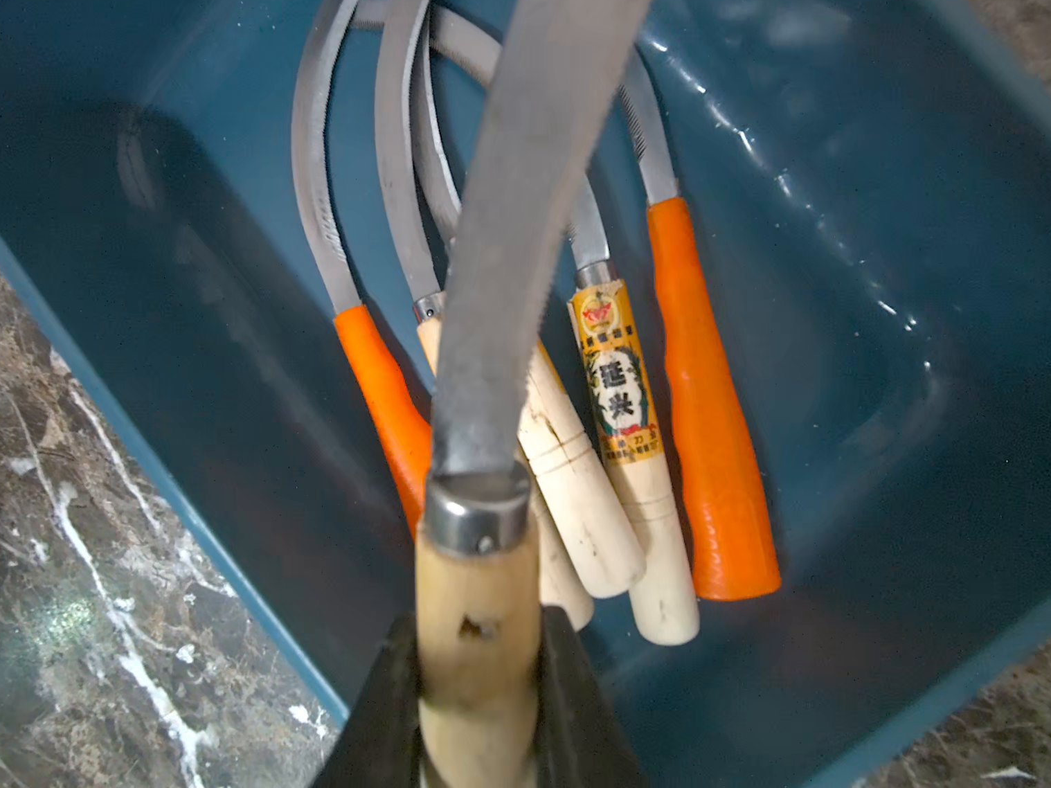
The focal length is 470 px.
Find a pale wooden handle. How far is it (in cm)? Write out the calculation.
Pixel: (497, 676)
Edge pixels: (418, 655), (537, 653)
Size in the image = sqrt((537 - 418)^2 + (655 - 653)^2) = 119 px
Real size ≈ 1.8 cm
Depth = focal length * real size / size in the image = 470 * 1.8 / 119 = 7.1 cm
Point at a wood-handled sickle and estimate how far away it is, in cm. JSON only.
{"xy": [455, 619], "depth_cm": 6.6}
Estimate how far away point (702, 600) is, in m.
0.188
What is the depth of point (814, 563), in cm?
17.2
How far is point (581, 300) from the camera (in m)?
0.178
